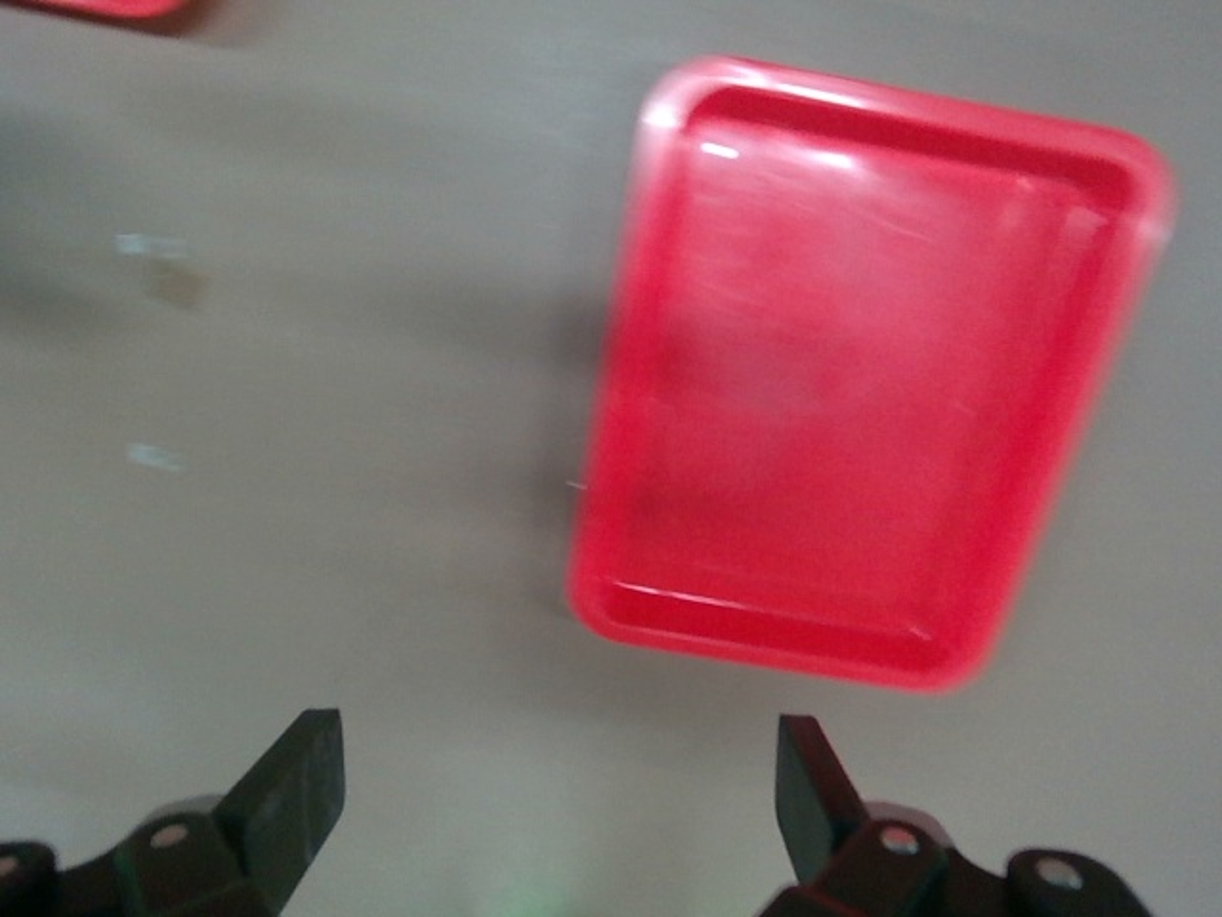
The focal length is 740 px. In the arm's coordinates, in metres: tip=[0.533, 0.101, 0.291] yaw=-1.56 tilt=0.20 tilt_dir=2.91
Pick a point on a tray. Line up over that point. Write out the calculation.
Tray: at (881, 281)
Spot straight below the gripper: (613, 423)
Offset right in the picture ≈ 0.150 m
Offset up in the picture ≈ 0.074 m
Picture right, in the arm's axes = (cos(yaw), sin(yaw)) = (cos(-1.56), sin(-1.56)) = (0.011, -1.000)
Picture up, in the arm's axes = (-sin(yaw), cos(yaw)) = (1.000, 0.011)
Move = offset right × picture right + offset up × picture up = 0.150 × (0.011, -1.000) + 0.074 × (1.000, 0.011) = (0.076, -0.149) m
New position = tip + move = (0.533, 0.101) + (0.076, -0.149) = (0.609, -0.048) m
Length of the move = √(0.076² + (-0.149)²) = 0.167 m
Lined up already (within 0.02 m)? 0.167 ≥ 0.02, so no
